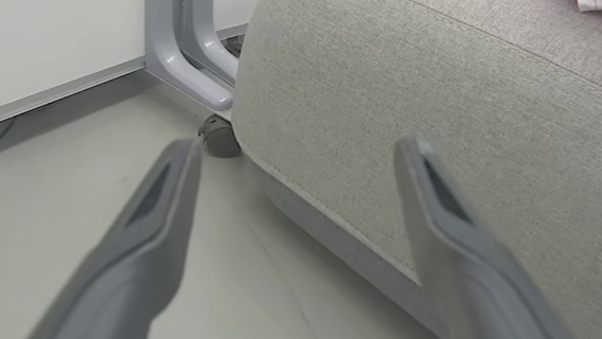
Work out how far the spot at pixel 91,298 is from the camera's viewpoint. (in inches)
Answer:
It's roughly 2.8 in from the lens.
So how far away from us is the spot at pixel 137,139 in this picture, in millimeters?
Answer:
The camera is 732 mm from the spot at pixel 137,139.
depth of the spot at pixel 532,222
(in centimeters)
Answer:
The camera is 35.9 cm from the spot at pixel 532,222.
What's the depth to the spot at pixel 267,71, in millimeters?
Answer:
Somewhere near 488 mm.
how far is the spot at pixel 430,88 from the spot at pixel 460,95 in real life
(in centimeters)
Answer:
That's roughly 2.3 cm.
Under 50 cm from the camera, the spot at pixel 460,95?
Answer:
yes
